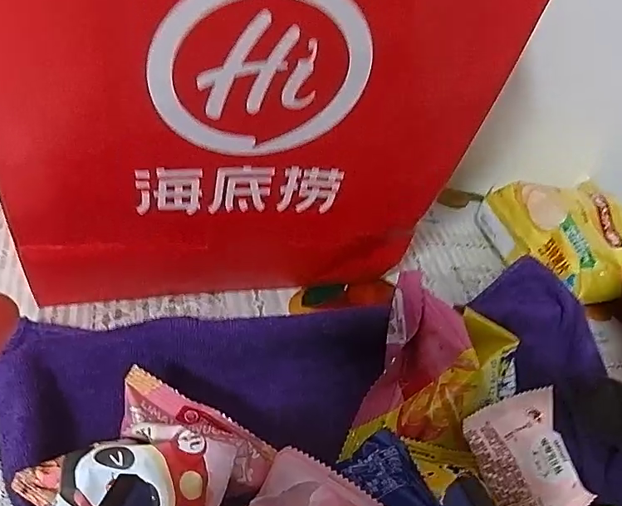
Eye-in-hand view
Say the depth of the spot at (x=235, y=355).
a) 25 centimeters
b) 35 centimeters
a
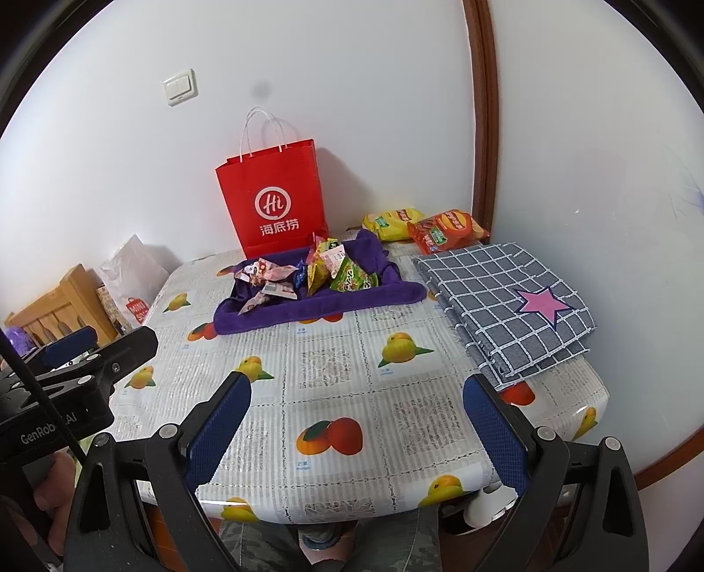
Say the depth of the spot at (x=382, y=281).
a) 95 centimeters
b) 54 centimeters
b
